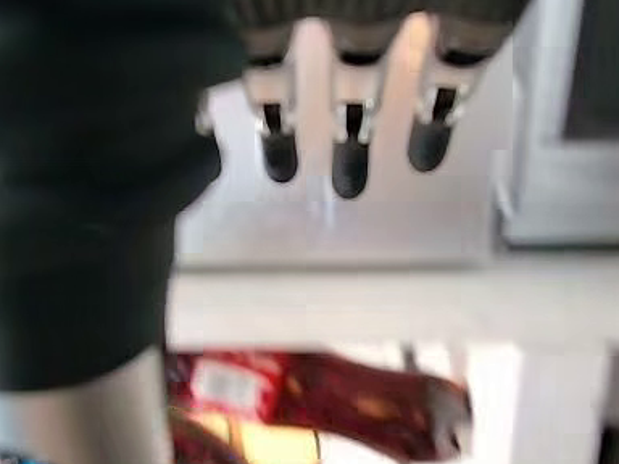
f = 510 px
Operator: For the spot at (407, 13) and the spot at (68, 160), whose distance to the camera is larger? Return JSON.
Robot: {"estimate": "spot at (407, 13)"}
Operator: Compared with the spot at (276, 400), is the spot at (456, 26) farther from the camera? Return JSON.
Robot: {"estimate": false}
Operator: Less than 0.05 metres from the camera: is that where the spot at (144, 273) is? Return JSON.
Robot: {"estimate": false}
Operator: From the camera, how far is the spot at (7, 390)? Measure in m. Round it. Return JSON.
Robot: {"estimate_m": 0.07}
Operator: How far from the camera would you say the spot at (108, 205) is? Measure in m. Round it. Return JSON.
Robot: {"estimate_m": 0.06}
